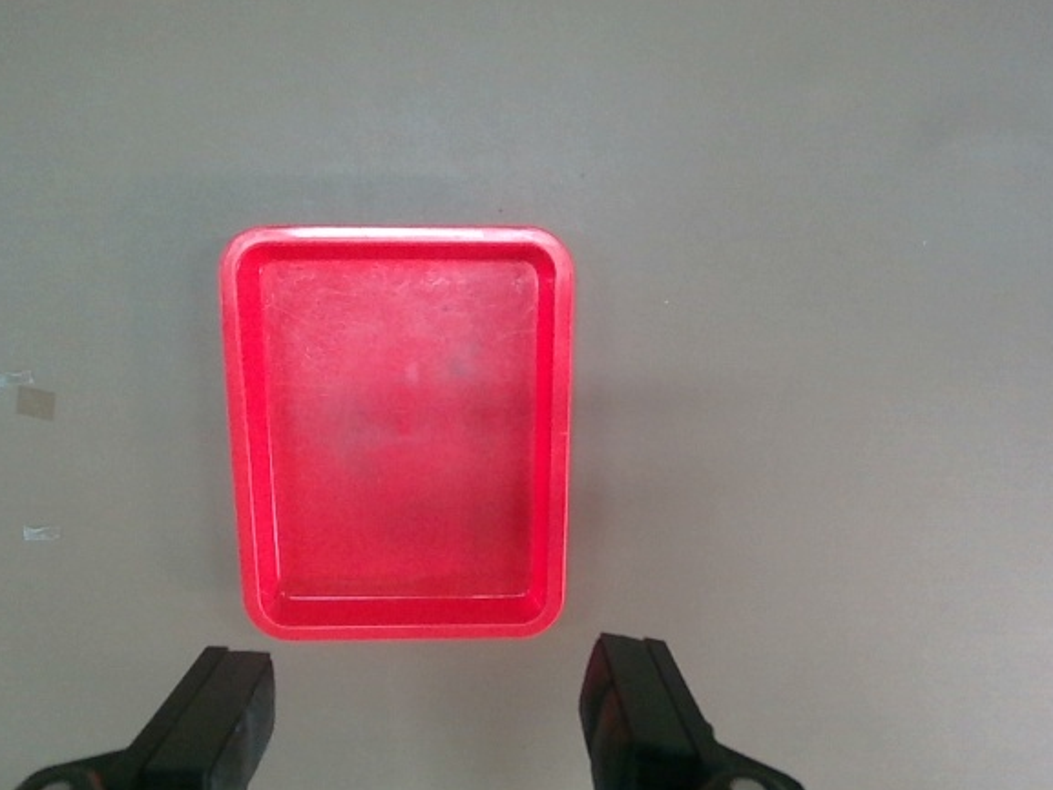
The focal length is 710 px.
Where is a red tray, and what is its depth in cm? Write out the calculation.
Position in the image: (400, 431)
Edge pixels: (397, 228), (397, 637)
Span in the image = 637 - 228 = 409 px
Physical span ~ 32.9 cm
Depth = focal length * physical span / span in the image = 710 * 32.9 / 409 = 57.1 cm
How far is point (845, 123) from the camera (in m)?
0.537
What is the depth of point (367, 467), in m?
0.584
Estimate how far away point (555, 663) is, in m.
0.631
